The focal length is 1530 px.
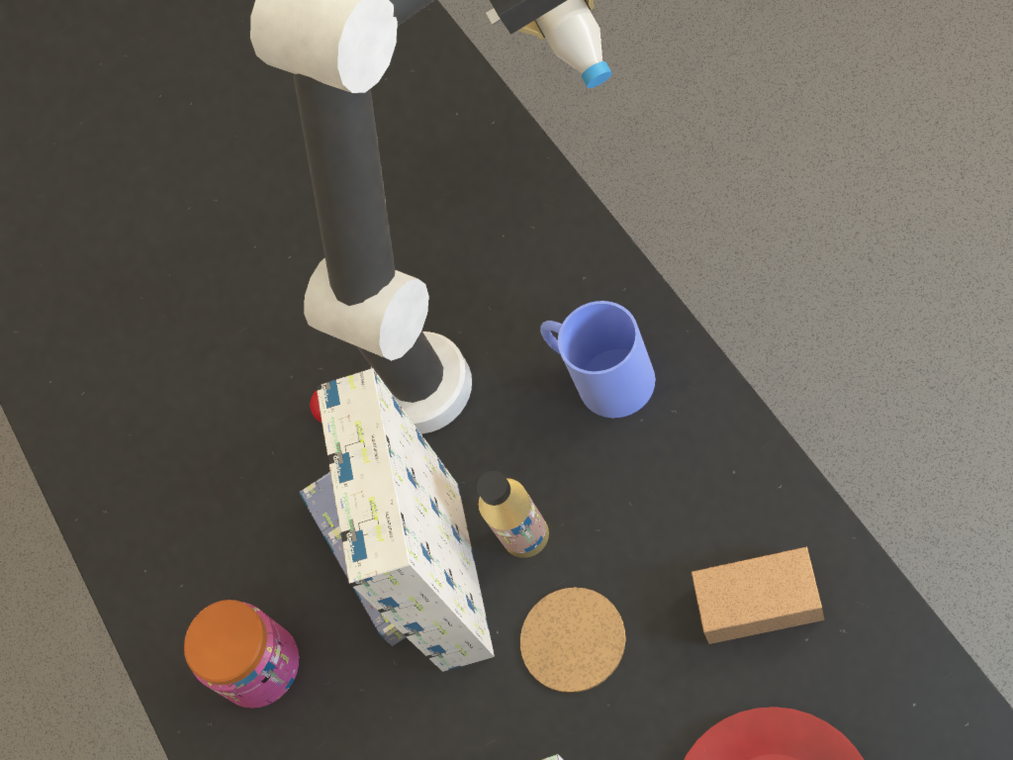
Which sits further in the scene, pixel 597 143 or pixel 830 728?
pixel 597 143

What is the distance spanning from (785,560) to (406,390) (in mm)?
427

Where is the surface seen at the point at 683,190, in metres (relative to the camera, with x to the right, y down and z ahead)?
(0.307, -0.330, 2.664)

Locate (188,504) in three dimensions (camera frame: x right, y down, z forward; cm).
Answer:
(-34.6, 13.5, 166.7)

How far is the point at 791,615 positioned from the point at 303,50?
2.197 feet

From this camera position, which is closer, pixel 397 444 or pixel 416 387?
pixel 397 444

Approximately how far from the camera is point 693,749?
1.402 m

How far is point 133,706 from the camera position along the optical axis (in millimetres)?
2495

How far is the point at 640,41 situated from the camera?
282.5cm

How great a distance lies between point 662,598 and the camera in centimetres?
149.1

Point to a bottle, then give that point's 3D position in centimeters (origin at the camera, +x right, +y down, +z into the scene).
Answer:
(576, 40), at (7.3, -35.5, 160.0)

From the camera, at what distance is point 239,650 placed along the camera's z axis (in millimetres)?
1471

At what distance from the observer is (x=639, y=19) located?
9.343ft

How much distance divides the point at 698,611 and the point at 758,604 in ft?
0.241

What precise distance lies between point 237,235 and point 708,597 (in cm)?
73.2

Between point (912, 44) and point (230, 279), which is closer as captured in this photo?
point (230, 279)

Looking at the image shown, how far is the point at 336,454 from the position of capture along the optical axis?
4.341ft

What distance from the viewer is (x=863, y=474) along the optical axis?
93.05 inches
